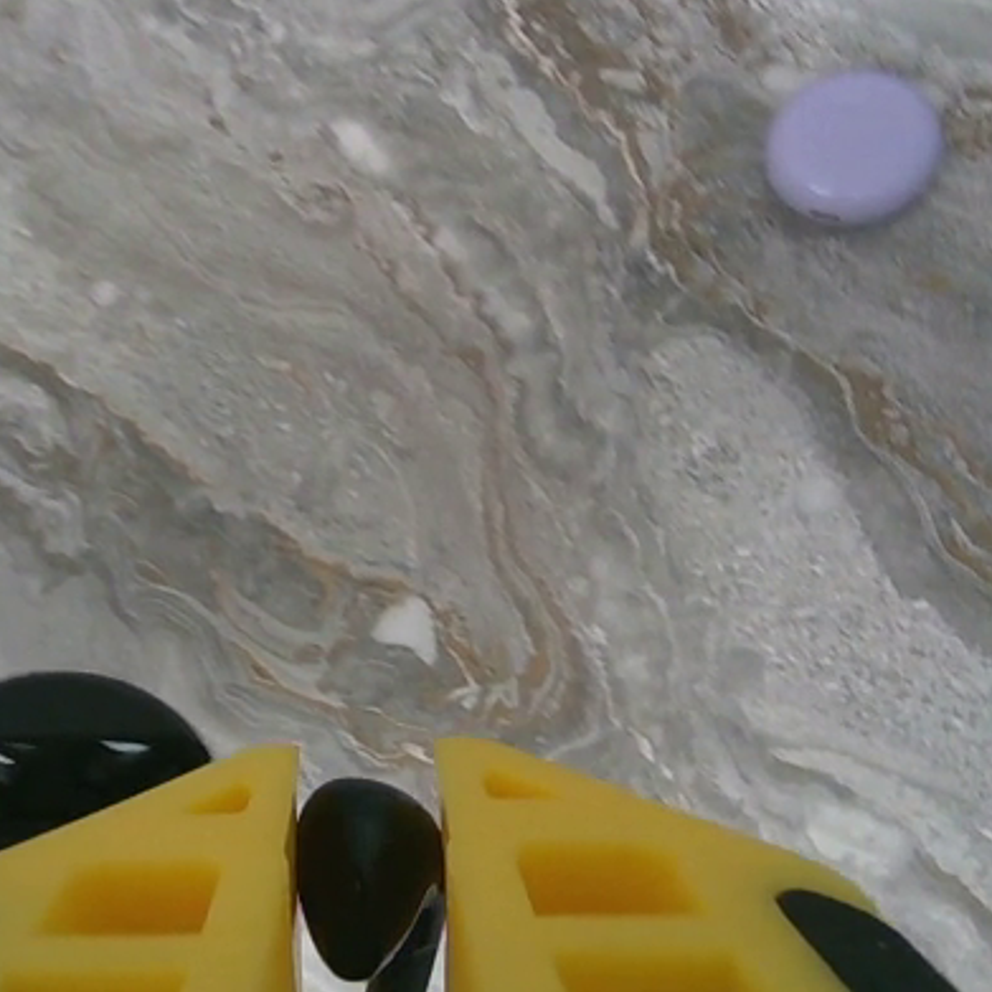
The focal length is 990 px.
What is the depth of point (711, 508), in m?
0.29
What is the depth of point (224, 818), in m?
0.08
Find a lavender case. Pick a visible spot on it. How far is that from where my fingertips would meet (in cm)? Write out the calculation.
Where the fingertips would meet: pixel (367, 789), depth ≈ 9.3 cm
Lavender case: pixel (853, 145), depth ≈ 29.7 cm
Ahead = object depth − fingertip depth = 29.7 − 9.3 = 20.4 cm
Right of the fingertips ≈ 14.9 cm
Down from the fingertips ≈ -11.7 cm
Total distance = √(ahead² + right² + down²) = √(20.4² + 14.9² + (-11.7)²) = 27.8 cm
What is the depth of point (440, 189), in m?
0.36
